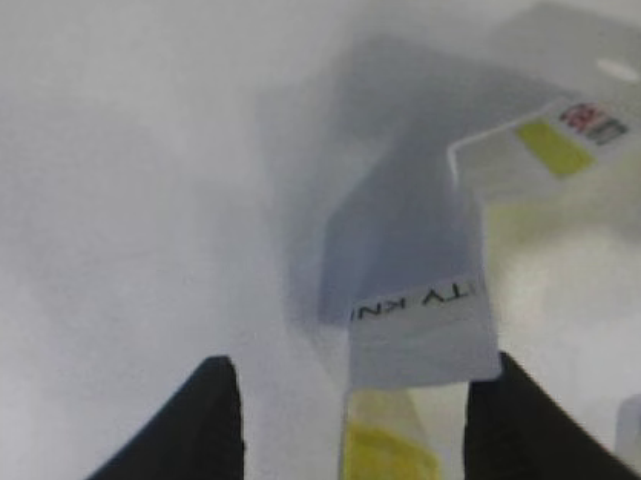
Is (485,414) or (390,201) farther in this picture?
(390,201)

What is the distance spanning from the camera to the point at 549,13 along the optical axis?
0.12m

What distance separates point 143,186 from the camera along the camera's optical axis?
0.14m

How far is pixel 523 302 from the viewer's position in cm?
13.9

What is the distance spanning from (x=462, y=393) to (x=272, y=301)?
0.04 meters

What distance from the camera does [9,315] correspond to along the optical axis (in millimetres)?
149

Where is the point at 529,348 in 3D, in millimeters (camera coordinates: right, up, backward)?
(40, -21, -141)

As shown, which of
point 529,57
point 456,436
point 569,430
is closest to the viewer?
point 569,430

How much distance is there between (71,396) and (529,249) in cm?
9.3

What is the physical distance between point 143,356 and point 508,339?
0.07 m

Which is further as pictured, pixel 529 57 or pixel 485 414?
pixel 529 57

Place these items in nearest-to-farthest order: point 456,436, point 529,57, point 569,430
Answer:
1. point 569,430
2. point 529,57
3. point 456,436

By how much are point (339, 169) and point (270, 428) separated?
5.4 cm

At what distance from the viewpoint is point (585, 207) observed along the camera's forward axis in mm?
133

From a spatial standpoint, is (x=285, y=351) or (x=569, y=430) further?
(x=285, y=351)

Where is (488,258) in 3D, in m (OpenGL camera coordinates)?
(0.031, -0.003, -0.137)

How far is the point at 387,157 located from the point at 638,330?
0.06 m

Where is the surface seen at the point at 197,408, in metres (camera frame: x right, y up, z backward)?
(-0.016, -0.021, -0.098)

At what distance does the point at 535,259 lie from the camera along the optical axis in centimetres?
13.6

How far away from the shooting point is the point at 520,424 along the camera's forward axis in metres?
0.09

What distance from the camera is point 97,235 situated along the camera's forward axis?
0.14 metres

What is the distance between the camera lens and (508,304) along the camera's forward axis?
0.14 meters

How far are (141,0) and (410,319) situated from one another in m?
0.07
